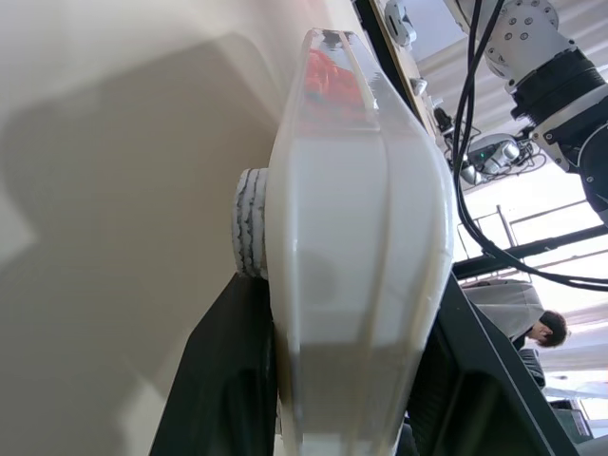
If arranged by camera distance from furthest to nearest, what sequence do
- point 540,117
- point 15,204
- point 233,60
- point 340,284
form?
point 540,117, point 233,60, point 15,204, point 340,284

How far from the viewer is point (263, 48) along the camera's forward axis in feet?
0.814

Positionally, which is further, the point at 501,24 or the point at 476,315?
the point at 501,24

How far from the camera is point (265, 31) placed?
0.261 metres

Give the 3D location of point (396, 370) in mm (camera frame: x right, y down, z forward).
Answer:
(16, 24, 62)

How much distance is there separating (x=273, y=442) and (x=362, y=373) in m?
0.025

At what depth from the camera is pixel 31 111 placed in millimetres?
101

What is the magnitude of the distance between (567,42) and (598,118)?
6.4cm

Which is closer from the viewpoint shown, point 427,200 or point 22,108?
point 427,200

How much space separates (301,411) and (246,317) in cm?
2.1

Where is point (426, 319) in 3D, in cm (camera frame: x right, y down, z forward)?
(1.9, 1.4, 5.9)

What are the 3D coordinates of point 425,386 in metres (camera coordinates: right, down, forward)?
(0.021, 0.027, 0.065)

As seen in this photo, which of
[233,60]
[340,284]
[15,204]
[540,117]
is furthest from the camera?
[540,117]

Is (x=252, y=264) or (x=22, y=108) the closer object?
(x=252, y=264)

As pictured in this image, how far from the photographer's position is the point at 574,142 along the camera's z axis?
27.7cm

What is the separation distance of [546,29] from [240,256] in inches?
12.91

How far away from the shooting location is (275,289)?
0.198 ft

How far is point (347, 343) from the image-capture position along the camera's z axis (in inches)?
2.36

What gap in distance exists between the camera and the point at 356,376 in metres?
0.063

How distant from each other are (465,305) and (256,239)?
0.039 metres

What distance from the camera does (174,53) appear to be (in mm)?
165

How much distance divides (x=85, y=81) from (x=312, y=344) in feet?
0.374

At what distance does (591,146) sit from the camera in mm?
266
